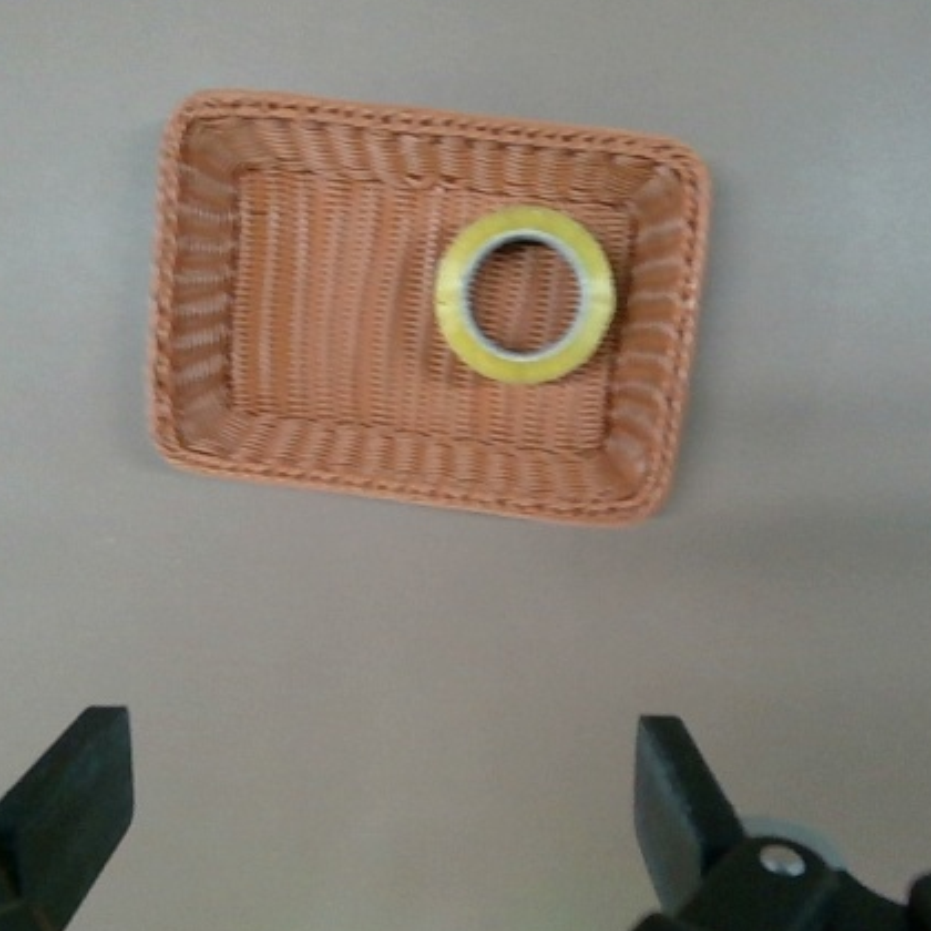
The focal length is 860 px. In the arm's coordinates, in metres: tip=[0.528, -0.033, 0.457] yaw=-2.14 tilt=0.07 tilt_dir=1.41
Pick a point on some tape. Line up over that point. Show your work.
Tape: pixel (544, 227)
Going straight down, the gripper lands at: (465, 453)
Error right in the image: about 0.054 m
Error up in the image: about 0.148 m
Image right, in the arm's axes = (cos(yaw), sin(yaw)) = (cos(-2.14), sin(-2.14)) = (-0.539, -0.842)
Image up, in the arm's axes = (-sin(yaw), cos(yaw)) = (0.842, -0.539)
Move = error right * image right + error up * image up = 0.054 * (-0.539, -0.842) + 0.148 * (0.842, -0.539) = (0.096, -0.125) m
New position = tip + move = (0.528, -0.033) + (0.096, -0.125) = (0.624, -0.158) m
Distance to move = sqrt(0.096^2 + (-0.125)^2) = 0.158 m
Lined up to begin with (within 0.02 m)? 0.158 >= 0.02, so no
